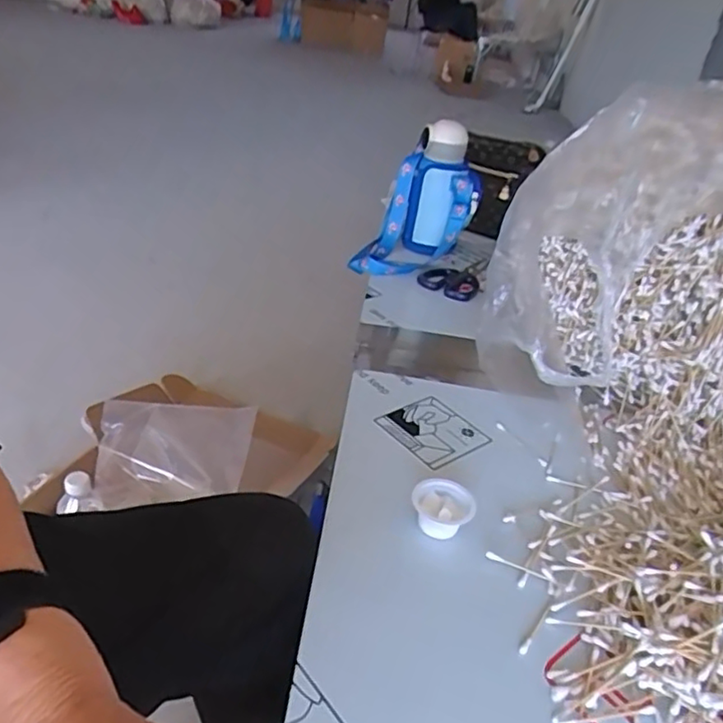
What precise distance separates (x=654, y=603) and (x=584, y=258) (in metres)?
0.398

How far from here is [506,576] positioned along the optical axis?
50.2 cm

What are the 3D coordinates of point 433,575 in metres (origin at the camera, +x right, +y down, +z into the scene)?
(0.059, 0.176, 0.503)

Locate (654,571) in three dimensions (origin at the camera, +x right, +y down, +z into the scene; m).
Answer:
(0.228, 0.163, 0.481)

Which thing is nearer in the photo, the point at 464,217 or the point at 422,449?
the point at 422,449

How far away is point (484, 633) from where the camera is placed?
1.494 feet

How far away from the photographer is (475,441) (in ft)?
2.135

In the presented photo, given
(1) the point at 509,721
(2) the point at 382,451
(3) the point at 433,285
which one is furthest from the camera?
(3) the point at 433,285

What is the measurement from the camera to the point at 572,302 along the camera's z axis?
728 mm

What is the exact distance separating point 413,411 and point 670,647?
0.330 meters

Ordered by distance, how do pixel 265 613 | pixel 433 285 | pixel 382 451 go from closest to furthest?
pixel 265 613 < pixel 382 451 < pixel 433 285

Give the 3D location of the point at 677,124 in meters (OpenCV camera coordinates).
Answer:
(0.335, -0.251, 0.671)

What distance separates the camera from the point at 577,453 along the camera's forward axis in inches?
25.29

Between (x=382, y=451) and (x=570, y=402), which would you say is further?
(x=570, y=402)

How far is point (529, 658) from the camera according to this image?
1.455 ft

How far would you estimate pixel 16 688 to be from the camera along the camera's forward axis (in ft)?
0.698

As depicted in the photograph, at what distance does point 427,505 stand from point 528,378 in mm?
265

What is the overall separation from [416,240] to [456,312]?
0.215 metres

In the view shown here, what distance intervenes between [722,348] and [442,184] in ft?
1.662

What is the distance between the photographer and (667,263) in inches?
26.91

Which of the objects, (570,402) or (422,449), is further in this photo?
(570,402)

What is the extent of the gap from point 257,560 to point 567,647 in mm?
242

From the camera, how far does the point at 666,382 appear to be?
66.4 centimetres
